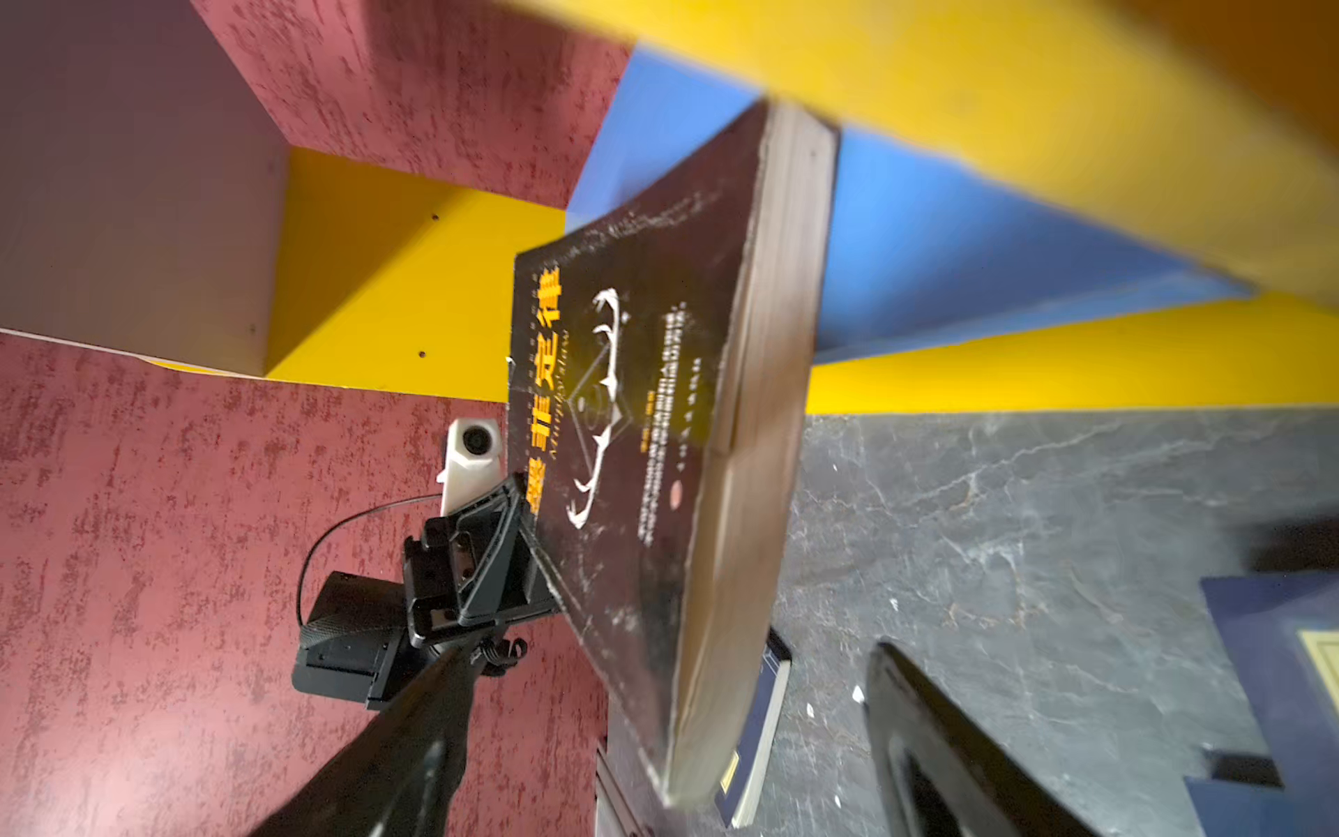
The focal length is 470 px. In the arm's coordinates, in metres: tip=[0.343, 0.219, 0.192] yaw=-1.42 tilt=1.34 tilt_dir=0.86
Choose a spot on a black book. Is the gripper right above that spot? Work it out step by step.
Black book: at (662, 309)
Spot straight below the gripper: (1171, 642)
Gap right in the picture ≈ -0.001 m
Gap up in the picture ≈ 0.080 m
Picture right, in the arm's axes = (cos(yaw), sin(yaw)) = (cos(-1.42), sin(-1.42)) = (0.150, -0.989)
Picture up, in the arm's axes = (-sin(yaw), cos(yaw)) = (0.989, 0.150)
Move = gap right · picture right + gap up · picture up = -0.001 · (0.150, -0.989) + 0.080 · (0.989, 0.150) = (0.079, 0.013) m
Target = tip + move = (0.343, 0.219) + (0.079, 0.013) = (0.422, 0.232) m
Distance to move = √(0.079² + 0.013²) = 0.080 m
Lined up (within 0.02 m)? 0.080 ≥ 0.02, so no
